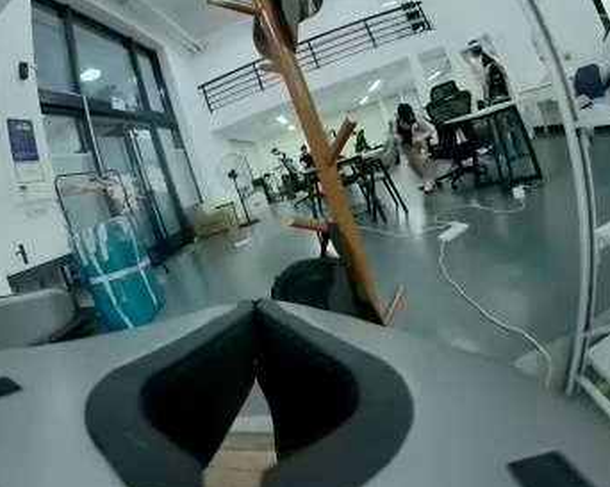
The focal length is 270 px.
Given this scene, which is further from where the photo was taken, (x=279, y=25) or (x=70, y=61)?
(x=70, y=61)

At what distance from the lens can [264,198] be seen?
5.94m

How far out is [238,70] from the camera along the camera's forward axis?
5.20 m

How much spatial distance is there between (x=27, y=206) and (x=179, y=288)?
1.74 meters

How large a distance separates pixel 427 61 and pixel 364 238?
5.08 meters

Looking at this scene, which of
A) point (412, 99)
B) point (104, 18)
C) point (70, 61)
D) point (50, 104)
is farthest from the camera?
point (412, 99)

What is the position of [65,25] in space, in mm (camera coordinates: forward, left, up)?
(2125, 3579, 3064)

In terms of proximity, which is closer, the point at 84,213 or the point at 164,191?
the point at 84,213

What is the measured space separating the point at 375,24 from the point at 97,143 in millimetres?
6145

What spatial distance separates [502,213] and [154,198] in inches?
176.41

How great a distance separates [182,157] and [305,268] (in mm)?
5423

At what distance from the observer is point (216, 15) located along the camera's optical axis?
439.2cm

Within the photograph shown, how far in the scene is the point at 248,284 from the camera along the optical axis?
8.211 ft

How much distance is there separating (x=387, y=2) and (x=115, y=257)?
7.16 meters

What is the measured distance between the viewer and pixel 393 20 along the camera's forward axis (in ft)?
15.39

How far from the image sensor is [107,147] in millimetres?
3040

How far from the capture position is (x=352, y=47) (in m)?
5.00

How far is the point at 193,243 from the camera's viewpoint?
185.73 inches

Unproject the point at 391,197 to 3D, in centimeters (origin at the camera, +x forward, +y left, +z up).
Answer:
(340.2, -111.3, 55.6)

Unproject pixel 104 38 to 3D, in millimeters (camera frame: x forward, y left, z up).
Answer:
(2909, 3460, 3402)

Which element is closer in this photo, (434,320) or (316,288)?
(316,288)

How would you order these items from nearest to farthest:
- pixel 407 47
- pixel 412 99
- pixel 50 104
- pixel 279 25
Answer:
pixel 279 25 < pixel 50 104 < pixel 407 47 < pixel 412 99

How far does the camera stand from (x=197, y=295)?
2.50m
